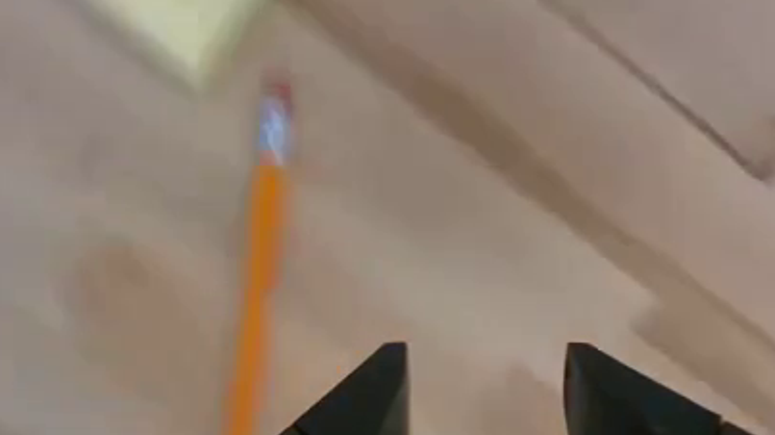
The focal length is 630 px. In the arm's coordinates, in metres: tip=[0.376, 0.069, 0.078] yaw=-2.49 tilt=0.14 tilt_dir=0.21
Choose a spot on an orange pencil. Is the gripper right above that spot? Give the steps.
Orange pencil: pixel (275, 104)
Where the gripper would land: (512, 241)
Gap right in the picture ~ -0.070 m
Gap up in the picture ~ 0.040 m
Picture right, in the arm's axes = (cos(yaw), sin(yaw)) = (cos(-2.49), sin(-2.49)) = (-0.795, -0.606)
Picture up, in the arm's axes = (-sin(yaw), cos(yaw)) = (0.606, -0.795)
Move = gap right * picture right + gap up * picture up = -0.070 * (-0.795, -0.606) + 0.040 * (0.606, -0.795) = (0.080, 0.011) m
New position = tip + move = (0.376, 0.069) + (0.080, 0.011) = (0.456, 0.080) m
Distance to move = sqrt(0.080**2 + 0.011**2) = 0.081 m
Lined up (within 0.02 m)? 0.081 >= 0.02, so no
